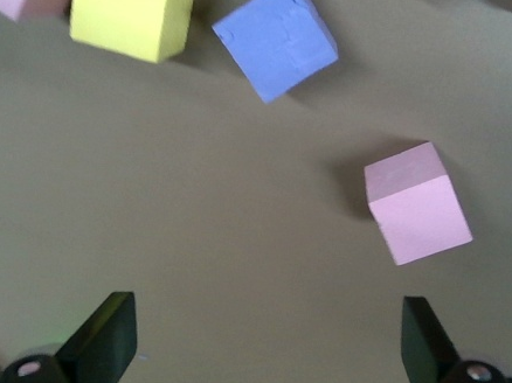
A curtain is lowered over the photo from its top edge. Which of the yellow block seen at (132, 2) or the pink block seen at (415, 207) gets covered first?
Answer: The yellow block
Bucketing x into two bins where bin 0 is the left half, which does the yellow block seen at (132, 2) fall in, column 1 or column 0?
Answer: Column 0
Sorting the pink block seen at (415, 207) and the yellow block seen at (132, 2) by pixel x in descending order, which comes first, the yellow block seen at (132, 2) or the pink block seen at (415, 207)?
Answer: The pink block
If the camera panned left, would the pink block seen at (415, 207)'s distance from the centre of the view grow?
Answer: Yes
